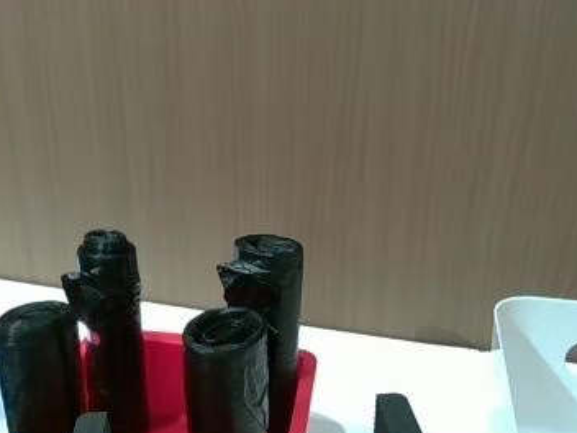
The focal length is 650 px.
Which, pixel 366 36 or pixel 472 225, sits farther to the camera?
pixel 472 225

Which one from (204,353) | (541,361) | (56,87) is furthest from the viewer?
(56,87)

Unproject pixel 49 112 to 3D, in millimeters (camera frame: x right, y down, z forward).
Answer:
(-239, -104, 628)

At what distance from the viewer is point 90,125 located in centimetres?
62.4

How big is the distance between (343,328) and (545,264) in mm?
194

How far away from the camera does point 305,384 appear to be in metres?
0.440

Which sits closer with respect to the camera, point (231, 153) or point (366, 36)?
point (366, 36)

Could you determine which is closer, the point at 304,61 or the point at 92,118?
the point at 304,61

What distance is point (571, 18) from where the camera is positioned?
0.503m

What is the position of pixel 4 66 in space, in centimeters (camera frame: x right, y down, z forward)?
(-28.4, -15.0, 62.2)

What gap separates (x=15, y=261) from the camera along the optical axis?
0.700 meters

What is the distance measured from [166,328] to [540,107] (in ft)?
1.277

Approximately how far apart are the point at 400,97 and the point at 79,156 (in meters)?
0.319

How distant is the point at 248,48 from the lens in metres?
0.565

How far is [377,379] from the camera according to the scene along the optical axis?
0.571 metres

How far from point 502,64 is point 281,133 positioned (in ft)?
0.625

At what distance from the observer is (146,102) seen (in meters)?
0.603

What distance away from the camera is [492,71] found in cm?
52.9

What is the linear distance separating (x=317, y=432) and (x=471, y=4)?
35.2 cm

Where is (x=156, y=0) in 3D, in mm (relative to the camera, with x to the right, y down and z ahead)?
(-118, -193, 569)

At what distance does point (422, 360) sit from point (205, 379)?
1.096 feet

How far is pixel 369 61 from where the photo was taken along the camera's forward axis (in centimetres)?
54.7

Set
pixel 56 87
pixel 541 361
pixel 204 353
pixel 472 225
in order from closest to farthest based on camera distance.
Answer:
pixel 204 353 < pixel 541 361 < pixel 472 225 < pixel 56 87
